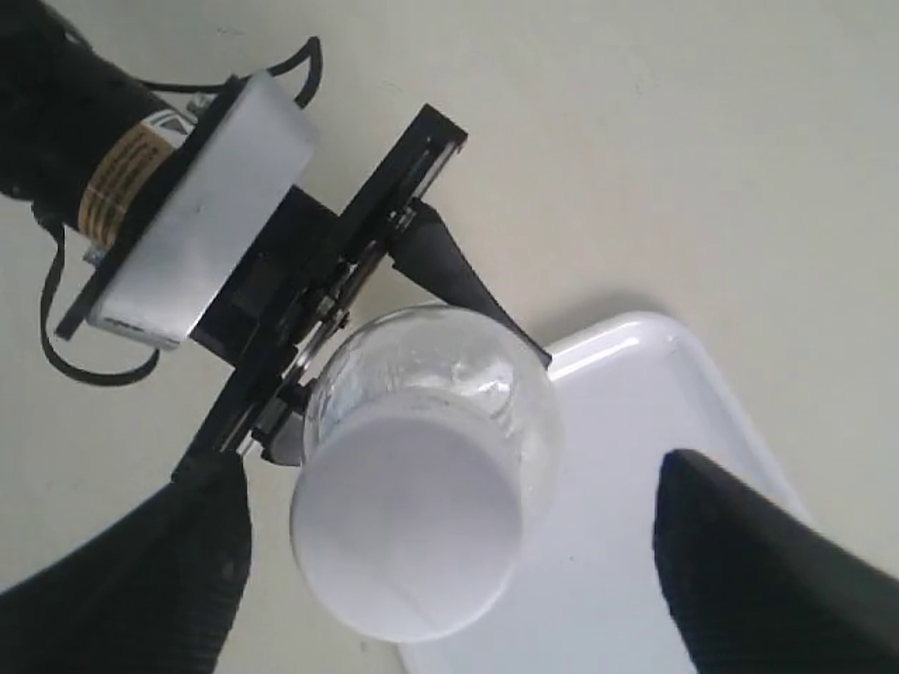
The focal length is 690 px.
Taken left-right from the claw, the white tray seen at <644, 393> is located 9.9 centimeters right.
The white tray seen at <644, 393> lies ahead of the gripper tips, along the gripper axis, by 21.0 centimeters.
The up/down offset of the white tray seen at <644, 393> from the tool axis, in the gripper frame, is 8.7 centimeters down.
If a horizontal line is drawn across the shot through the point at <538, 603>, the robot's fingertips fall above it.
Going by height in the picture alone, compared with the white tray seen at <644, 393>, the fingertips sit lower.
